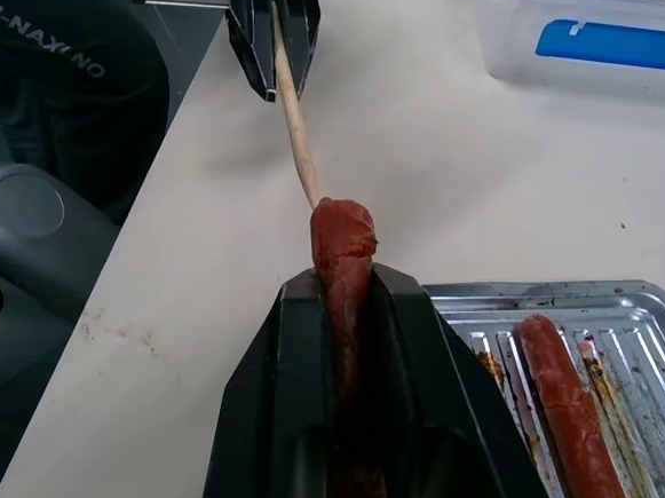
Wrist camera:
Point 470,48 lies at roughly 33.8 centimetres from the camera.
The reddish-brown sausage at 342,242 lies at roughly 8.5 centimetres from the camera.
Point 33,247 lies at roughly 34.3 centimetres from the camera.
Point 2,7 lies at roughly 45.0 centimetres from the camera.
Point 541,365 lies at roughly 18.4 centimetres from the camera.
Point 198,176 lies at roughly 23.2 centimetres from the camera.
